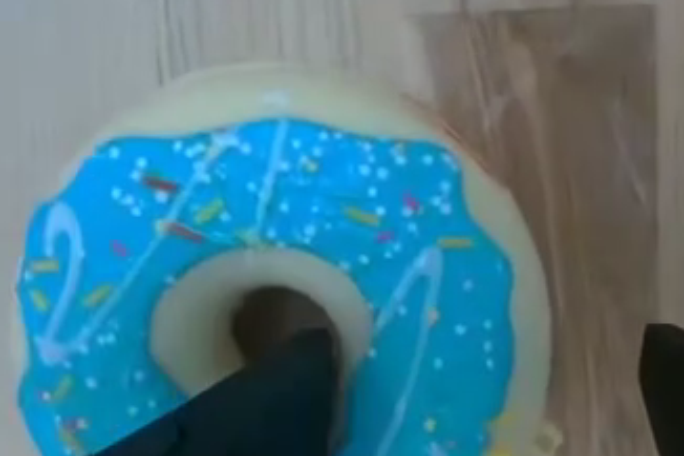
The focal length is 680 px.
gap fingertips the donut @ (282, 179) = 4.5 centimetres
